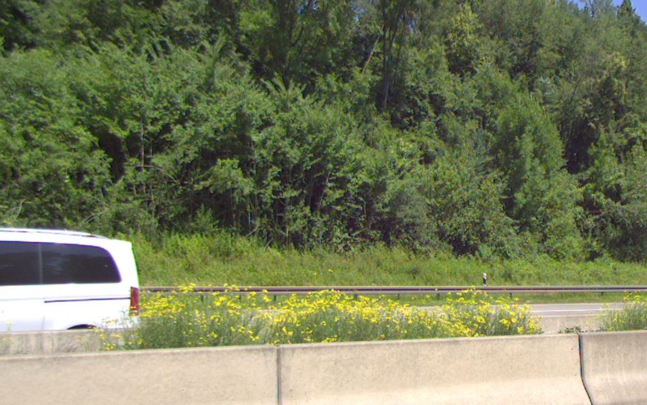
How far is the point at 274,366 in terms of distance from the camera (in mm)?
5636

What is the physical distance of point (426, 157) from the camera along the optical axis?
45009 millimetres

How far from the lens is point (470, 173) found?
40.6 m

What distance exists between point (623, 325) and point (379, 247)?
23.9m

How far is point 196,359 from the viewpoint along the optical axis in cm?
545

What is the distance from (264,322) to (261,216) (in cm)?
2675

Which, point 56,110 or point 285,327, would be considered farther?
point 56,110

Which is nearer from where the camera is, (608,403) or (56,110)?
(608,403)

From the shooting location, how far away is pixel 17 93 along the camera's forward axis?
31.6 m

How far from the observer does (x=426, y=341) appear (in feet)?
20.7

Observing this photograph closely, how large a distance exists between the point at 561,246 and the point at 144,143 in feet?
81.4

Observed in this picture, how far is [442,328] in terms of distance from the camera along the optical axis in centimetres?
661

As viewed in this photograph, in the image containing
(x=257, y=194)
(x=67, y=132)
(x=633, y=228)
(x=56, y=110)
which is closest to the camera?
(x=56, y=110)

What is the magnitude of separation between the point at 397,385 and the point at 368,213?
101 ft

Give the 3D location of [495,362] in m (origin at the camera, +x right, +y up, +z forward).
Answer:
(1.75, -1.57, 6.56)

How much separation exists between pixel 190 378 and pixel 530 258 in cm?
3528

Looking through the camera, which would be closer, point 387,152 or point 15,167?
point 15,167

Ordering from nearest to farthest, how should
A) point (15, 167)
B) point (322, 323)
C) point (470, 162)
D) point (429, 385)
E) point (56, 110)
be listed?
point (429, 385)
point (322, 323)
point (15, 167)
point (56, 110)
point (470, 162)

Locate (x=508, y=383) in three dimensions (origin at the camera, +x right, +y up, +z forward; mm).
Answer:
(1907, -1793, 6577)

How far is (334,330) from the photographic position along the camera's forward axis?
676cm

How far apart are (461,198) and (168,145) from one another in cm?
1700

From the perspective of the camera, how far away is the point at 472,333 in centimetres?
648

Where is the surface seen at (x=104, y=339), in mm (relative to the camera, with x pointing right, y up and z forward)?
(-1938, -1189, 6204)
